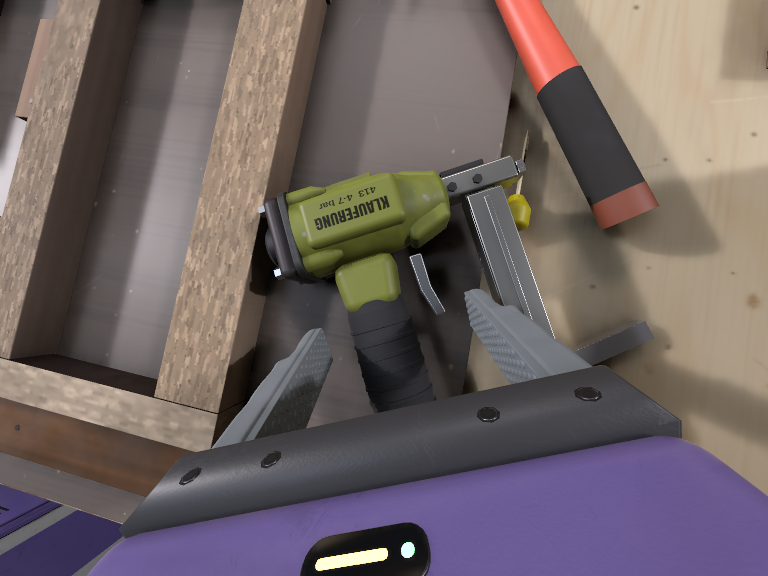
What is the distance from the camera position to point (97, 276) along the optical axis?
9.79 inches

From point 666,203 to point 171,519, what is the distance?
1.048 ft

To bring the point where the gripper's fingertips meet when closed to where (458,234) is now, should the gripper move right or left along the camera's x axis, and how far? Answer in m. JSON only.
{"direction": "right", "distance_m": 0.048}

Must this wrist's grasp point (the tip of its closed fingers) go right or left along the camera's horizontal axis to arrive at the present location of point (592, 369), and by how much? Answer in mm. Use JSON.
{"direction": "right", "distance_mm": 40}

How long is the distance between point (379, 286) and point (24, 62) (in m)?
0.41

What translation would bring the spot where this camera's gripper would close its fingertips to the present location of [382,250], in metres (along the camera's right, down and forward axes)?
(-0.009, -0.049, 0.001)

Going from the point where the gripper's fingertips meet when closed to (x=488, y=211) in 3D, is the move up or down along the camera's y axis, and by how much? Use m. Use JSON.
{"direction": "up", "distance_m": 0.072}

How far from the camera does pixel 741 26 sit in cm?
22.0

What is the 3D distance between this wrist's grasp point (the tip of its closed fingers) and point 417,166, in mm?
126

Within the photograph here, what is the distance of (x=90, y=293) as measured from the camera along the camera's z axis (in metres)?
0.25

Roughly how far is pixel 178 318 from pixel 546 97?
30.1 cm

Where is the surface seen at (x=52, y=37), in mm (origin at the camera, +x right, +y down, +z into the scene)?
(-269, -203, 235)

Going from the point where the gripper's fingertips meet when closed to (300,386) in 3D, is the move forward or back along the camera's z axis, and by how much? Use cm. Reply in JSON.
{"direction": "back", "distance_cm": 4.9}

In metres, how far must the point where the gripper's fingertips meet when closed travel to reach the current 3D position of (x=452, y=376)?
0.06

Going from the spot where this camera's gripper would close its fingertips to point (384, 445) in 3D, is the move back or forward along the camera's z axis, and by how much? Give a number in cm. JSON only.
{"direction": "back", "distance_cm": 12.2}

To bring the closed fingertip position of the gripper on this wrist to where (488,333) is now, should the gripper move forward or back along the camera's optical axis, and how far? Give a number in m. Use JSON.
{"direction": "back", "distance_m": 0.049}

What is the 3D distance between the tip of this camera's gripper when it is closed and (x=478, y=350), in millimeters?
81

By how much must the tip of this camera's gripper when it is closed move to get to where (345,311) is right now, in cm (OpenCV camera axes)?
(-3.7, -0.7, 3.7)

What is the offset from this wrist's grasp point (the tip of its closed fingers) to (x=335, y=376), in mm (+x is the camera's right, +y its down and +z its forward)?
(-44, 42, 35)

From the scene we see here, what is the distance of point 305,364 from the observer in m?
0.15
